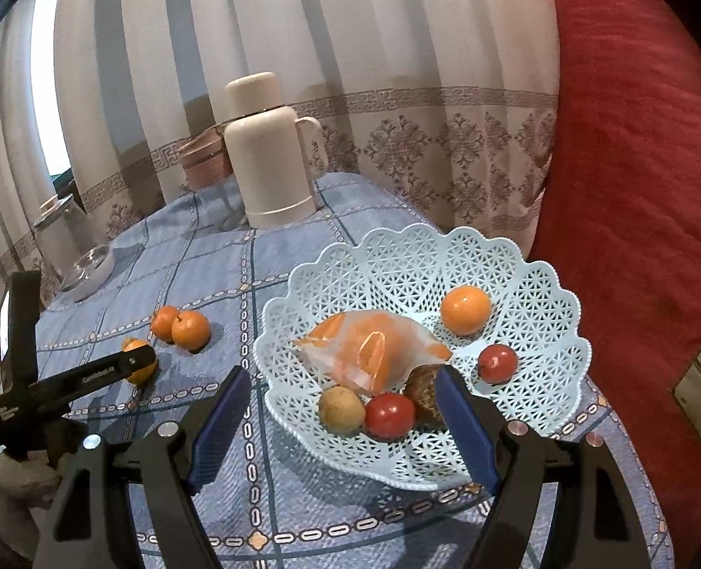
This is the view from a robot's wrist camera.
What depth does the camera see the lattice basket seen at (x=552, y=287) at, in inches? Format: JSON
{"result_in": 7.0}
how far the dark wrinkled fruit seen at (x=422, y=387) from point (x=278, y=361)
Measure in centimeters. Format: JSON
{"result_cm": 9.1}
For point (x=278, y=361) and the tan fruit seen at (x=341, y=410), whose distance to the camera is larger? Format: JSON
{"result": "point (x=278, y=361)"}
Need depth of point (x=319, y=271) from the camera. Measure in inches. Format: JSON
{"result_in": 9.5}
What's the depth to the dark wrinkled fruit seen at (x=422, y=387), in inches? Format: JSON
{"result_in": 6.4}
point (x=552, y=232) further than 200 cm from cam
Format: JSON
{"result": false}
